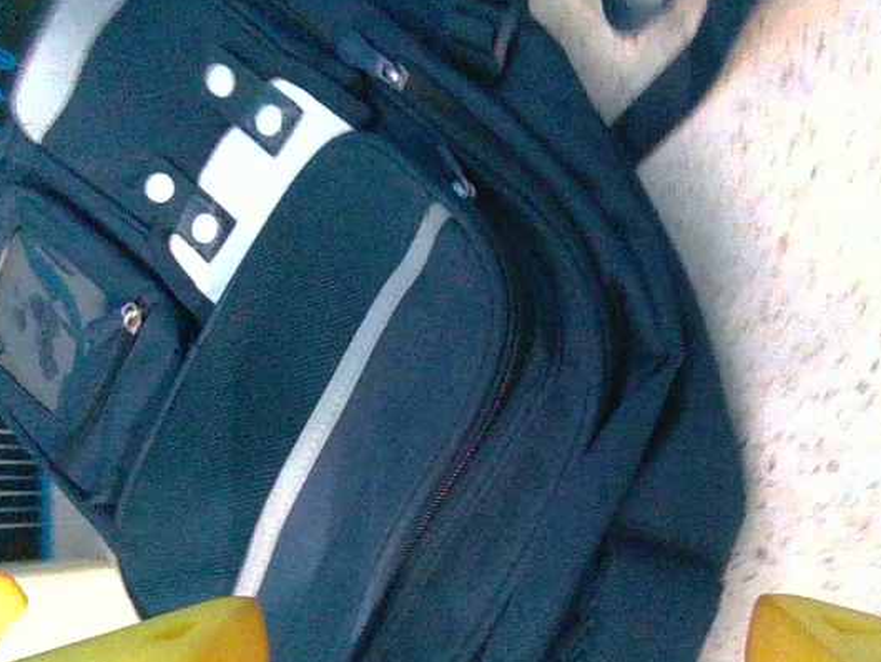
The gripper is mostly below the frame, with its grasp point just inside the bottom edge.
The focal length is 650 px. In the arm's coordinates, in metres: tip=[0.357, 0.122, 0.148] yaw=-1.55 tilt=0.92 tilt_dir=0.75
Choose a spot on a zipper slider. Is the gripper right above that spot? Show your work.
Zipper slider: pixel (354, 50)
Where the gripper would land: (809, 561)
Error right in the image: about -0.146 m
Error up in the image: about 0.211 m
Image right, in the arm's axes = (cos(yaw), sin(yaw)) = (cos(-1.55), sin(-1.55)) = (0.021, -1.000)
Image up, in the arm's axes = (-sin(yaw), cos(yaw)) = (1.000, 0.021)
Move = error right * image right + error up * image up = -0.146 * (0.021, -1.000) + 0.211 * (1.000, 0.021) = (0.208, 0.150) m
Target = tip + move = (0.357, 0.122) + (0.208, 0.150) = (0.565, 0.272) m
Length of the move = sqrt(0.208^2 + 0.150^2) = 0.256 m
Lined up (within 0.02 m)? 0.256 >= 0.02, so no
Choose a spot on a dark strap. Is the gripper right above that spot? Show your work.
Dark strap: pixel (680, 87)
Where the gripper would land: (809, 561)
Error right in the image: about -0.027 m
Error up in the image: about 0.167 m
Image right, in the arm's axes = (cos(yaw), sin(yaw)) = (cos(-1.55), sin(-1.55)) = (0.021, -1.000)
Image up, in the arm's axes = (-sin(yaw), cos(yaw)) = (1.000, 0.021)
Move = error right * image right + error up * image up = -0.027 * (0.021, -1.000) + 0.167 * (1.000, 0.021) = (0.166, 0.031) m
Target = tip + move = (0.357, 0.122) + (0.166, 0.031) = (0.523, 0.153) m
Length of the move = sqrt(0.166^2 + 0.031^2) = 0.169 m
Lined up (within 0.02 m)? 0.169 >= 0.02, so no
